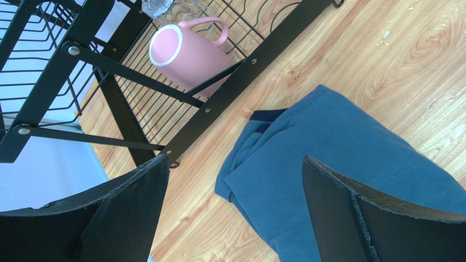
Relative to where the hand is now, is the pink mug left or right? left
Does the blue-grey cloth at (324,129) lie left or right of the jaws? right
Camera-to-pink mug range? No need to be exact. about 305 millimetres
